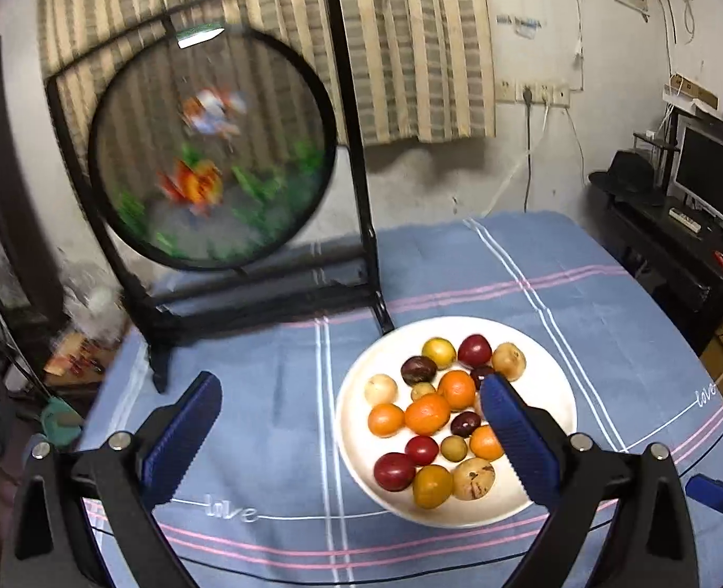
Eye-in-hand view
(1) Along the viewing direction, how far away is pixel (463, 237)? Tell me briefly.
Solution: Looks like 56.5 centimetres.
(2) what is the distance from camera to pixel (97, 200) minus the distance to pixel (159, 62)
Answer in a sentence.
Solution: I'd say 6.6 centimetres.
(3) How far into the scene is pixel (230, 306), counting from the camera? Tell me briefly.
Solution: About 43.4 centimetres.
(4) Would you say pixel (384, 201) or pixel (80, 201) is farther from the camera? Answer in a sentence.
Solution: It's pixel (384, 201).
(5) What depth would a depth sensor at the camera report for pixel (116, 394)? Answer in a sentence.
Solution: The depth is 37.4 centimetres.
